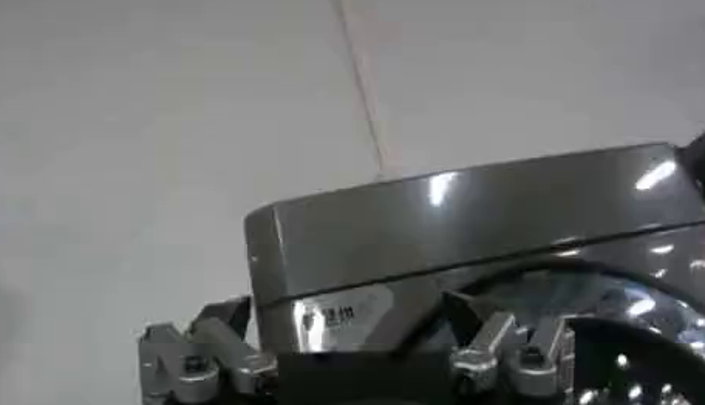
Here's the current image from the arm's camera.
**Between the spot at pixel <84, 357> and the spot at pixel <300, 190>, which is at greater depth?
A) the spot at pixel <84, 357>
B) the spot at pixel <300, 190>**
B) the spot at pixel <300, 190>

**How far is the spot at pixel <385, 118> from where the picture was taken?
A) 2.4ft
B) 1.1ft
C) 5.2ft**
C) 5.2ft

**closer one? the spot at pixel <529, 47> / the spot at pixel <561, 215>
A) the spot at pixel <529, 47>
B) the spot at pixel <561, 215>**
B) the spot at pixel <561, 215>

**What's the difference between how far the spot at pixel <630, 47> is and how far the spot at pixel <308, 277> is from the camera?
A) 15.8ft
B) 8.0ft
C) 4.0ft
D) 2.0ft**
C) 4.0ft

